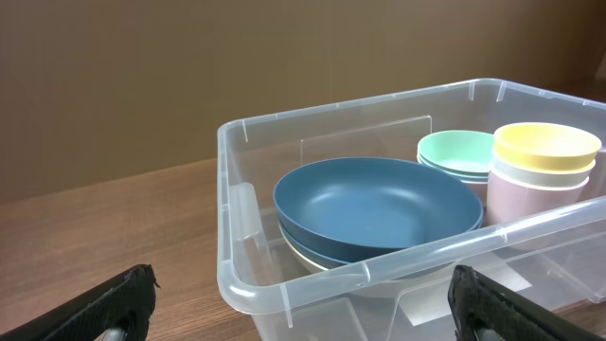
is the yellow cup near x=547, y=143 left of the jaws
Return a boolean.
false
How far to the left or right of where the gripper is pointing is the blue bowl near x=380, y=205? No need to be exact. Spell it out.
right four inches
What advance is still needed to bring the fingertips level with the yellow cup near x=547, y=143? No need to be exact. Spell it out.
seven inches
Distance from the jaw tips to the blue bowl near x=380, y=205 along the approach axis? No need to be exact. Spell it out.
ten inches
